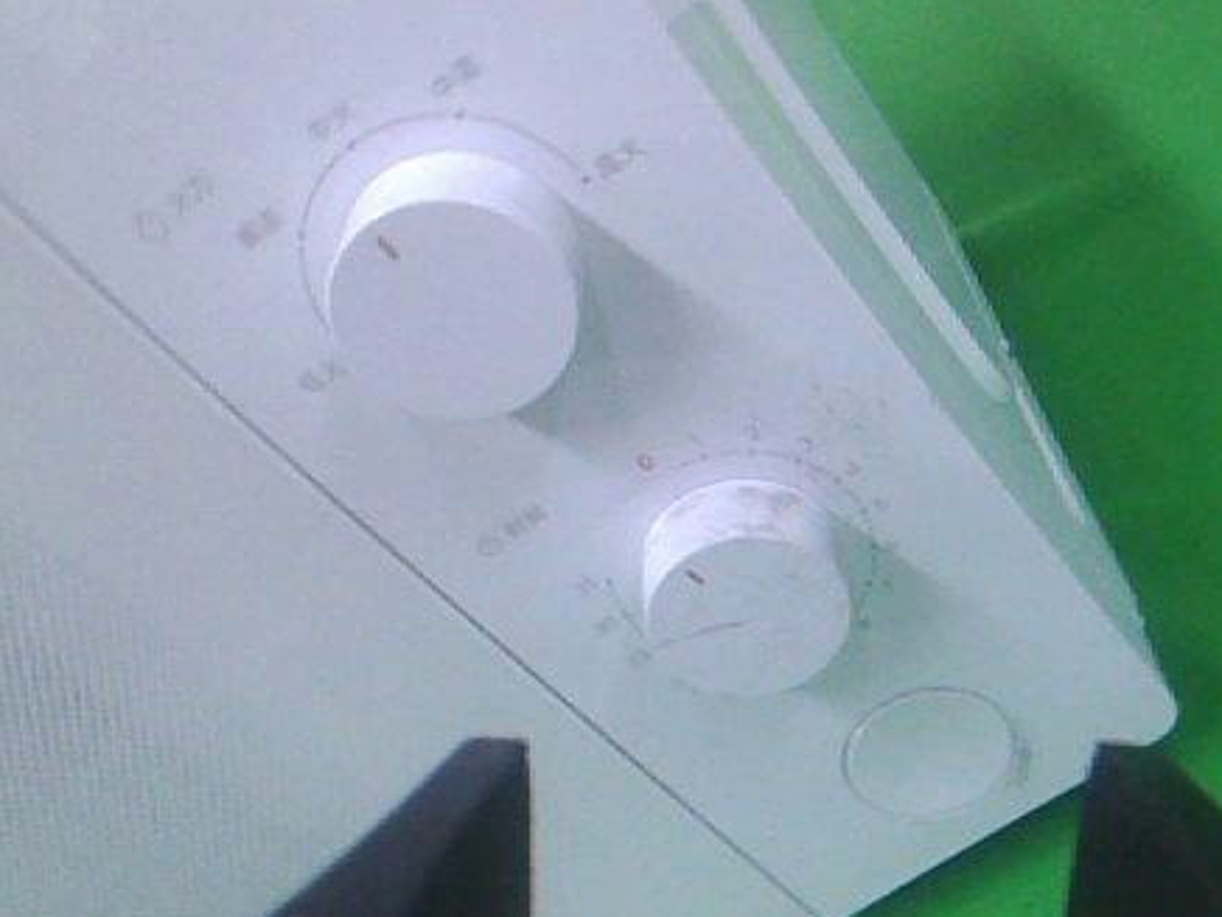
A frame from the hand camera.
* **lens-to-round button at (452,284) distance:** 21 centimeters.
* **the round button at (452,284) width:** 4 centimeters.
